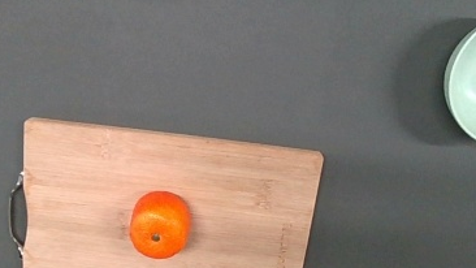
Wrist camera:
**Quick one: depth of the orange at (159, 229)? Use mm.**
In camera coordinates, the orange at (159, 229) has a depth of 514 mm.

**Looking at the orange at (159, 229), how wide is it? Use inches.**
The breadth of the orange at (159, 229) is about 2.4 in.

